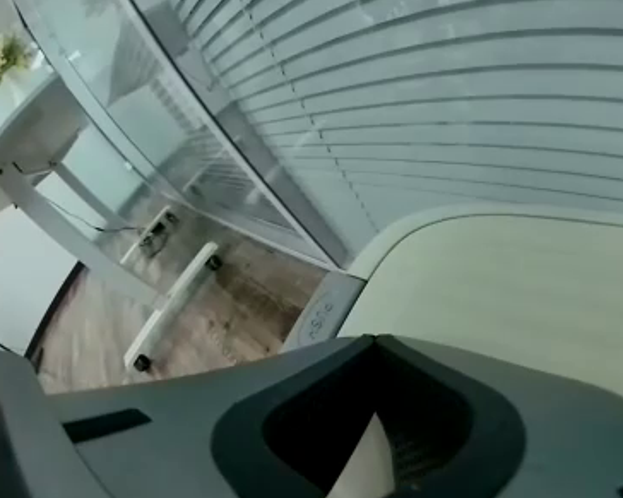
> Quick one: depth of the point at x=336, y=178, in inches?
13.6 in.
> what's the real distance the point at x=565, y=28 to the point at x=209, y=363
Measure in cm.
100.0 cm.
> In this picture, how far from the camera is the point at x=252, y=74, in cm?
26.9 cm.
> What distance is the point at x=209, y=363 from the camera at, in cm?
81.7 cm.
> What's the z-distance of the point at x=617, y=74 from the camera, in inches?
2.1 in.
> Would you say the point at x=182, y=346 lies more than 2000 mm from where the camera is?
No.
